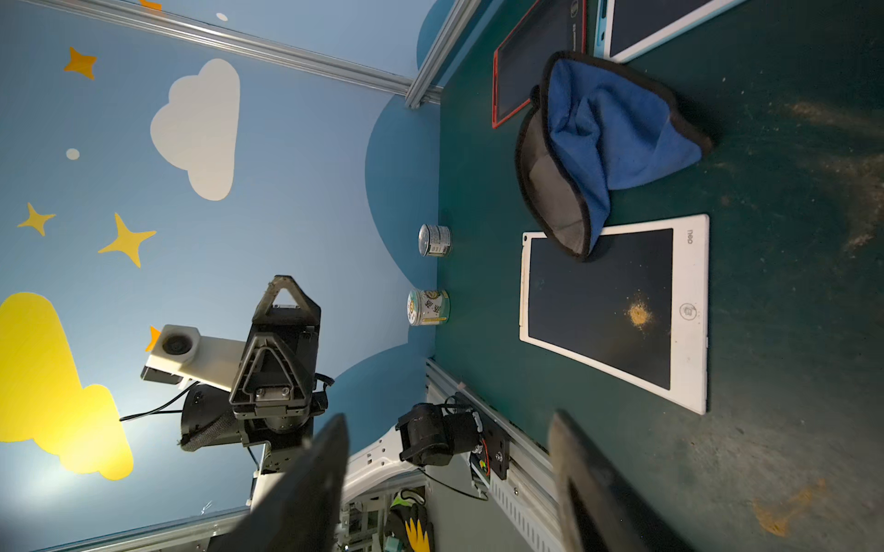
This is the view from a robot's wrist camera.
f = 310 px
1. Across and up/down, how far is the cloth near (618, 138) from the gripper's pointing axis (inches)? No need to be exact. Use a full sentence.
The in-plane displacement from the gripper axis to the cloth near (618, 138) amounts to 7 in right and 2 in up.
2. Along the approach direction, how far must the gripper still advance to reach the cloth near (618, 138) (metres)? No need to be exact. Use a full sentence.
Along the tool axis, the cloth near (618, 138) sits beyond the tool tip by 0.28 m.
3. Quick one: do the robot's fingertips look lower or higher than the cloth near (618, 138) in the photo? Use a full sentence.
In the photo, the robot's fingertips appear lower than the cloth near (618, 138).
